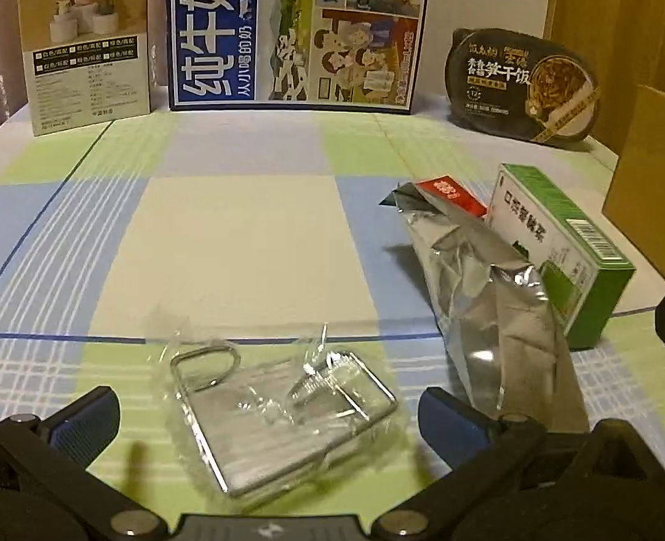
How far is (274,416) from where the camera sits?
0.498 ft

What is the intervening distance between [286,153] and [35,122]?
26.2 cm

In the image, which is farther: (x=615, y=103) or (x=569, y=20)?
(x=615, y=103)

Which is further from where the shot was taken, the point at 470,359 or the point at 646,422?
the point at 646,422

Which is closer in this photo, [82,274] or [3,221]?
[82,274]

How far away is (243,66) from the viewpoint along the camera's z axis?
0.449 m

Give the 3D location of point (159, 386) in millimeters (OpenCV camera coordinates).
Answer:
(-73, 50, 182)

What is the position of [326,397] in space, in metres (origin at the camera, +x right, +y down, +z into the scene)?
(-0.001, 0.045, 0.161)

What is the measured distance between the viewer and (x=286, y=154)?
0.387 m

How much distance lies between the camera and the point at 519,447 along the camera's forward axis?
0.084 meters

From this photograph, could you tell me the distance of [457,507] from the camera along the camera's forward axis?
66 mm

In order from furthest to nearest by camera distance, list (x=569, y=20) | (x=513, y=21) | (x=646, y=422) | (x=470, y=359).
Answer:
(x=513, y=21) > (x=569, y=20) > (x=646, y=422) > (x=470, y=359)

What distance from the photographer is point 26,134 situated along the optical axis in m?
0.390

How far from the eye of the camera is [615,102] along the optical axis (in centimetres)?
69.5

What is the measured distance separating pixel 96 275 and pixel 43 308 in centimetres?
3.7

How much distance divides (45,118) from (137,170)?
155 millimetres

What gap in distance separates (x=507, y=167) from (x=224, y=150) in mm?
236

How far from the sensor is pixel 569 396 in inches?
6.12

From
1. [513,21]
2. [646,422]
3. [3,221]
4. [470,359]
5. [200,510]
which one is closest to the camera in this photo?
[200,510]

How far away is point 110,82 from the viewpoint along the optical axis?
0.404 m

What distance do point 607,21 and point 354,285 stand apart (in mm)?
720

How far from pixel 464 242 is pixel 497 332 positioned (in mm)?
51

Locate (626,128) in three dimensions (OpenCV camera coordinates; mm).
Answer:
(584, -273, 736)
